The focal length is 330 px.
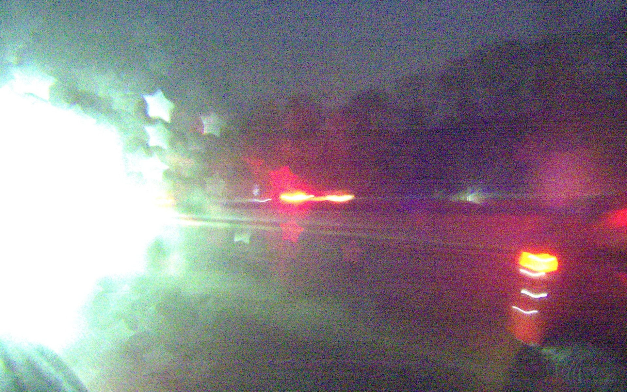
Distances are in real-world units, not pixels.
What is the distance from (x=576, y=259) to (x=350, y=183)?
45.3m

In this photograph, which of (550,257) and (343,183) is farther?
(343,183)

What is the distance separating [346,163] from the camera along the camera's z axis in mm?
53650

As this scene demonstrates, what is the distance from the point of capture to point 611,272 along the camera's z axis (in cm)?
212

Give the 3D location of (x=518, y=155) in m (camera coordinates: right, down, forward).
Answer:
(22.63, -4.14, 35.21)

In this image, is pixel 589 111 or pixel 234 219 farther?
pixel 589 111

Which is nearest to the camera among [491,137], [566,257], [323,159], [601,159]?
[566,257]

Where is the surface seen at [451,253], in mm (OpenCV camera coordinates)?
(4220, 1700, 9637)

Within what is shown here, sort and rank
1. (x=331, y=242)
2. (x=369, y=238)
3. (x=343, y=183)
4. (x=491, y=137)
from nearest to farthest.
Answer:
1. (x=331, y=242)
2. (x=369, y=238)
3. (x=491, y=137)
4. (x=343, y=183)

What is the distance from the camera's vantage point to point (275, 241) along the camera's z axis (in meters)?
11.3

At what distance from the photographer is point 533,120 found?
39561 millimetres

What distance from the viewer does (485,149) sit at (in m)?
36.9

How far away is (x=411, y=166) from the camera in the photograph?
143 ft

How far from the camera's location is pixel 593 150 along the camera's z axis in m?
30.9

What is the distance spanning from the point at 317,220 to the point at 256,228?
383cm

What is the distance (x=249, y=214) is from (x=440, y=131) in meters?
44.9

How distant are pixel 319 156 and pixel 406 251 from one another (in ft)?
160

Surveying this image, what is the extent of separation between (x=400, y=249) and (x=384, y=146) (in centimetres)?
4235

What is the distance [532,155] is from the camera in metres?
34.0

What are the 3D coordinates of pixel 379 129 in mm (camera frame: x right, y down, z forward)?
(12410, -11087, 56891)

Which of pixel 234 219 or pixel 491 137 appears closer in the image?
pixel 234 219

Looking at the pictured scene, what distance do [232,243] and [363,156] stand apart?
4959cm

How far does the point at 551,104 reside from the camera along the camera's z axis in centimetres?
898
